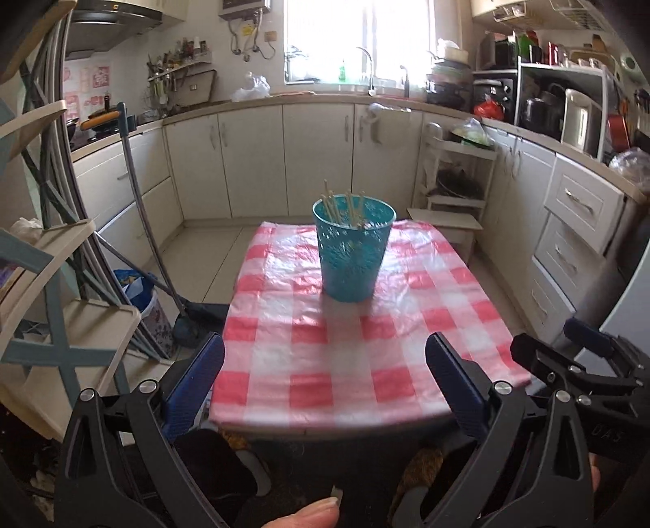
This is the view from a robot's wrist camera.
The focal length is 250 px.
Work out whether the red-and-white checked cloth seen at x=349, y=358 or the spot seen at x=463, y=148 is the more distant one.
the spot seen at x=463, y=148
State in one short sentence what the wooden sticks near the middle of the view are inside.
The wooden sticks are in the teal basket.
So how far is the blue bin seen at x=138, y=288 from the point at x=425, y=198?
134.7 centimeters
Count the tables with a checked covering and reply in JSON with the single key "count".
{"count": 1}
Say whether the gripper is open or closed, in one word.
Open
